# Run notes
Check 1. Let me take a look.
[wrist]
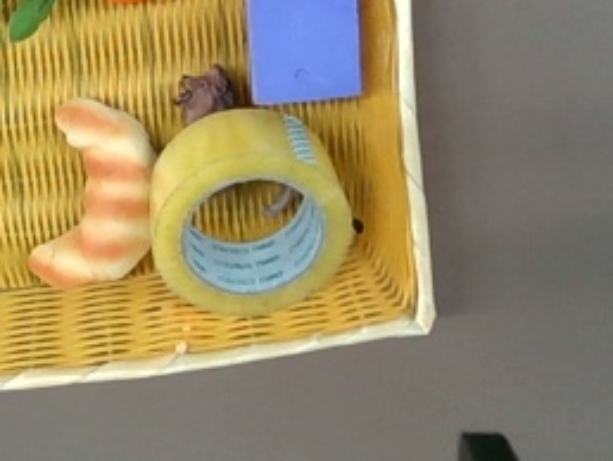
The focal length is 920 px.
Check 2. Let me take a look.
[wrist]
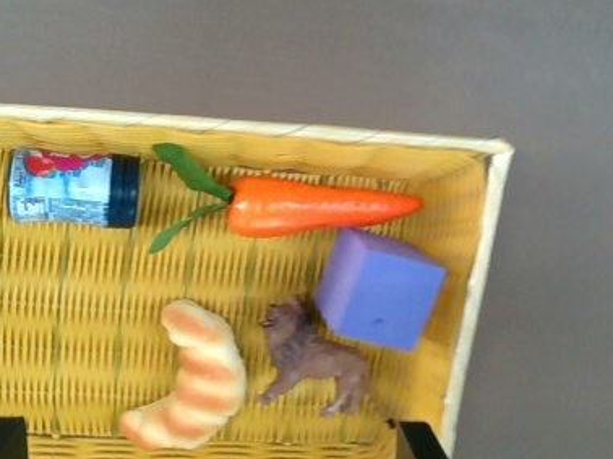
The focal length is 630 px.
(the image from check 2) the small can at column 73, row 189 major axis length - 0.08 meters
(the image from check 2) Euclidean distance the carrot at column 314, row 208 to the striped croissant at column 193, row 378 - 0.15 meters
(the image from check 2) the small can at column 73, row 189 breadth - 0.04 meters
